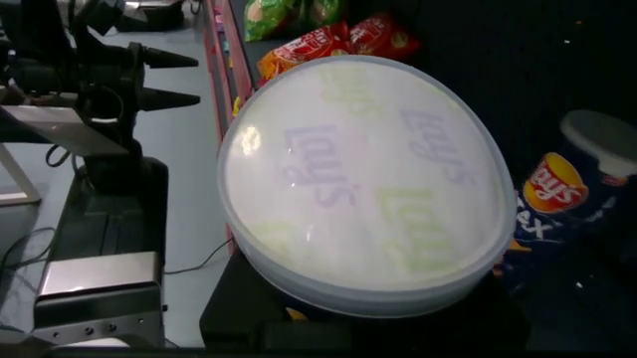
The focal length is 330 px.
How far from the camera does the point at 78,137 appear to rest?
384 millimetres

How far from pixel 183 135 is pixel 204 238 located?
2.246 feet

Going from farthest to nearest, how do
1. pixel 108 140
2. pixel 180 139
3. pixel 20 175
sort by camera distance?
pixel 180 139 → pixel 20 175 → pixel 108 140

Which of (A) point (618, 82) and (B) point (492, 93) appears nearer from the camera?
(A) point (618, 82)

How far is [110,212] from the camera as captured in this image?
1.524 ft

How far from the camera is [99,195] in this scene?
472mm

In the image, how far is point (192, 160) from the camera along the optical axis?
5.334 feet

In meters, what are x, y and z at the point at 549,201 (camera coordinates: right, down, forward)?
(0.180, 0.016, 0.246)

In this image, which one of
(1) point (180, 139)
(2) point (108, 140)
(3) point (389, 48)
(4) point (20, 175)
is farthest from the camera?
(1) point (180, 139)

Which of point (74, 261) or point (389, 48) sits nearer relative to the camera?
point (74, 261)

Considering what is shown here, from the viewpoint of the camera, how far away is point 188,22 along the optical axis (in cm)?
269.5

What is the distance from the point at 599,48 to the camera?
12.74 inches

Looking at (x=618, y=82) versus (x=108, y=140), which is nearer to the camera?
(x=618, y=82)

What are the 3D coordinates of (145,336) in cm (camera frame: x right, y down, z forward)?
(-21.2, 19.6, 40.4)

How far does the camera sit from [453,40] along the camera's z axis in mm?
506

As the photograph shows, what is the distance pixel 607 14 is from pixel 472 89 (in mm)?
180

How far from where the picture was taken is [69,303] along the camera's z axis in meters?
0.387

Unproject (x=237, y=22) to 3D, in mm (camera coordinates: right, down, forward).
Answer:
(-194, -393, 804)

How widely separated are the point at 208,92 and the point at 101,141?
174.3 centimetres

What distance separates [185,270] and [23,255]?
59.6 cm

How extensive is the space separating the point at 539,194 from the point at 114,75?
448mm

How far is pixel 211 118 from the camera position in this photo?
1.855m

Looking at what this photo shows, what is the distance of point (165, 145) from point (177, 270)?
0.742 meters
